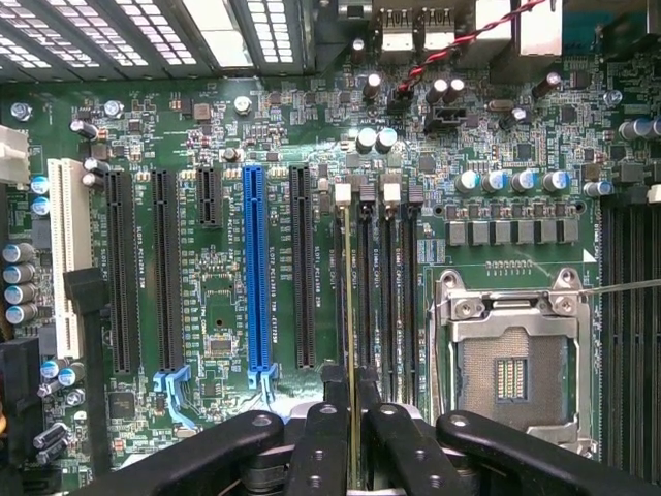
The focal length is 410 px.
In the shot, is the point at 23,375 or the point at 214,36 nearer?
the point at 214,36

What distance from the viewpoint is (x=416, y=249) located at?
0.19 m

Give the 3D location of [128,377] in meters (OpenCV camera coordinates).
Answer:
(-0.094, 0.059, 0.189)

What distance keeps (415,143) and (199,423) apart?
0.17 m

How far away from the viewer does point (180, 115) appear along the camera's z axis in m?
0.19

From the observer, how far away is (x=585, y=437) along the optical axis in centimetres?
19.0

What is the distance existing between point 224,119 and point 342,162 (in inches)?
2.27

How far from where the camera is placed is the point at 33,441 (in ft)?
0.59

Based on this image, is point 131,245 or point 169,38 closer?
point 169,38

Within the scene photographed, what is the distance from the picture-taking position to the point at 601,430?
19.2cm

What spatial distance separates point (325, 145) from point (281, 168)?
0.02m

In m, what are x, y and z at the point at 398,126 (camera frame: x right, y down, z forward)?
(0.032, -0.058, 0.187)

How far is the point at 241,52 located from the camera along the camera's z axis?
0.16 meters

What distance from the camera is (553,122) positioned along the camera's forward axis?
188 mm

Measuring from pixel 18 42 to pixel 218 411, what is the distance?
17.0 cm

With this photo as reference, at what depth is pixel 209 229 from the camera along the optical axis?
0.615ft

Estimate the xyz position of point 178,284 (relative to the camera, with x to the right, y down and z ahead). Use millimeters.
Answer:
(-69, 15, 186)

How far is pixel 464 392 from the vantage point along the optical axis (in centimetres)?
18.9

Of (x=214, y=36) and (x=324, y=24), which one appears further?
(x=324, y=24)

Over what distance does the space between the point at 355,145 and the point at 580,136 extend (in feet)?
0.35

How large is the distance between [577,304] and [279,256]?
0.14 metres
